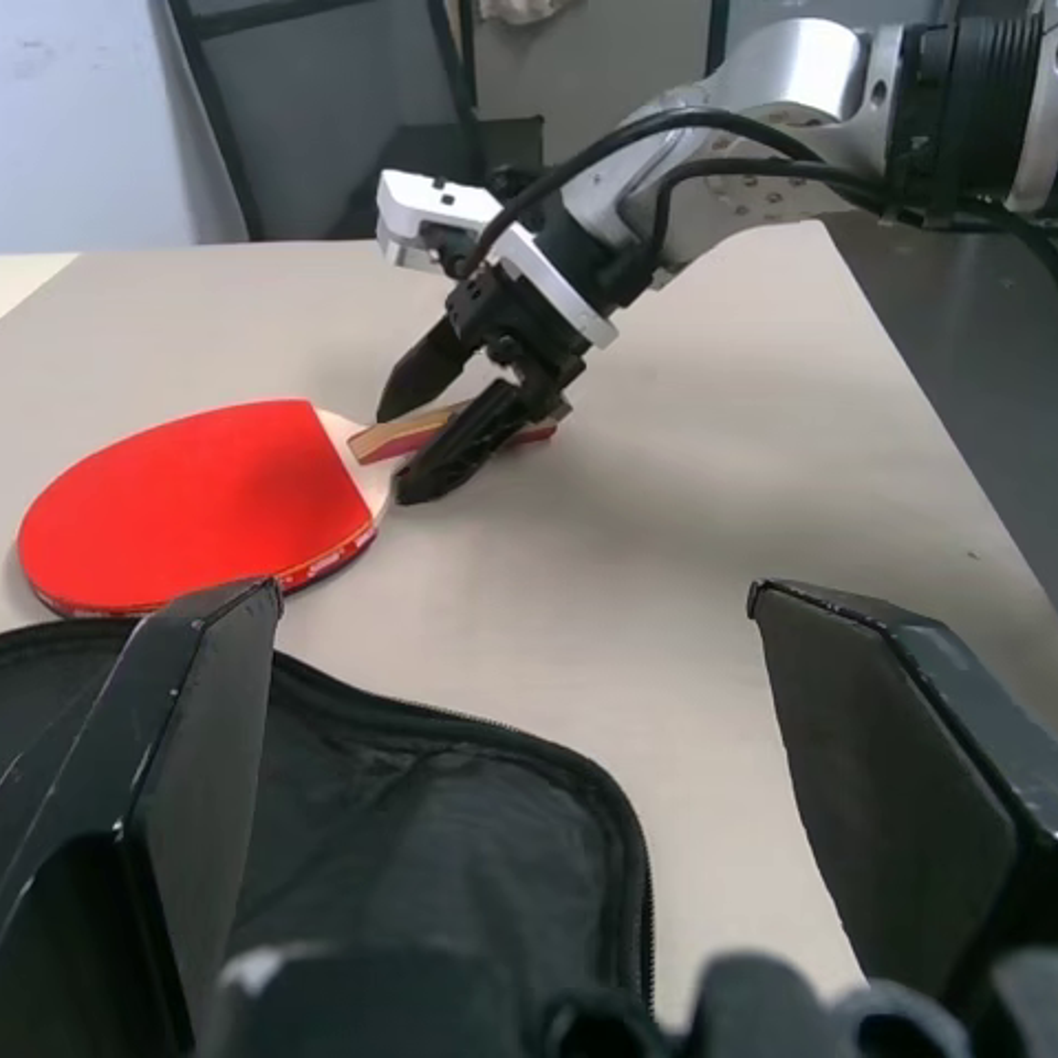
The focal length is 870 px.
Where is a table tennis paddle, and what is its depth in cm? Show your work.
Position in the image: (274, 486)
Edges: (17, 535), (390, 478)
Size in the image = √((390 − 17)² + (535 − 478)²) = 377 px
Physical size ≈ 16.3 cm
Depth = focal length × physical size / size in the image = 870 × 16.3 / 377 = 37.6 cm
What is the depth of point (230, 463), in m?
0.405
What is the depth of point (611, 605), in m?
0.323
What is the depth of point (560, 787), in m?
0.255
